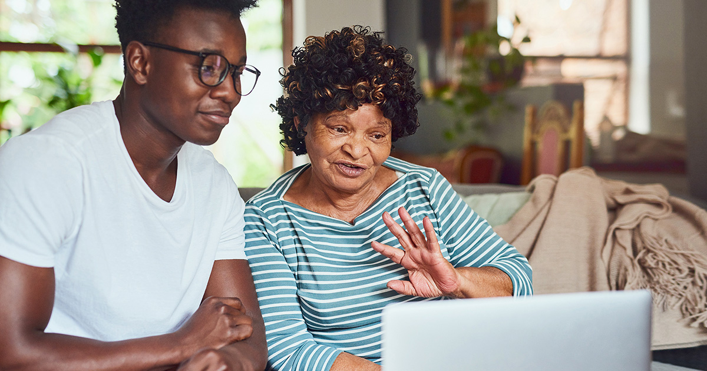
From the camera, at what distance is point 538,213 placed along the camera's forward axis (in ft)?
6.12

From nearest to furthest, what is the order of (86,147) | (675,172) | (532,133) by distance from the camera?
1. (86,147)
2. (675,172)
3. (532,133)

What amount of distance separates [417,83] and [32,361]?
5157 millimetres

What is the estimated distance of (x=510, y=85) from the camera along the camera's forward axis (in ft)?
15.3

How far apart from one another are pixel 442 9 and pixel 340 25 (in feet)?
3.68

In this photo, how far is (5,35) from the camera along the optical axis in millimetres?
4883

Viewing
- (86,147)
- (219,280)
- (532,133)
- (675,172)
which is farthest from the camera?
(532,133)

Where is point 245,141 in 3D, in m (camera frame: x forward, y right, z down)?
(5.55, -1.07, -0.44)

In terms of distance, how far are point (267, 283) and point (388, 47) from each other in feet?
2.02

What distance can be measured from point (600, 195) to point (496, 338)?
1.30m

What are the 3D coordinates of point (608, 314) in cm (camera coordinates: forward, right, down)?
(77, 35, 18)

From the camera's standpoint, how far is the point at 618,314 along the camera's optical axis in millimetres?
775

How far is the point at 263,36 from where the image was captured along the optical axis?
216 inches

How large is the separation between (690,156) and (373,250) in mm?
2149

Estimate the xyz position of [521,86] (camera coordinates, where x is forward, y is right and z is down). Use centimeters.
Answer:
(465, 140, -82)

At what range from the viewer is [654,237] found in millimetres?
1730

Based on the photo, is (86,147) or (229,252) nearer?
(86,147)

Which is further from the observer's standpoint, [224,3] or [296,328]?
[296,328]

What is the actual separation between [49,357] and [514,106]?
416 cm

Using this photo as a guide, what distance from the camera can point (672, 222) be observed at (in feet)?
5.84

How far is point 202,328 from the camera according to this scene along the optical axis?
40.3 inches

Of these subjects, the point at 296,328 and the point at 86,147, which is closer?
the point at 86,147

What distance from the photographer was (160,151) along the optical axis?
107 centimetres
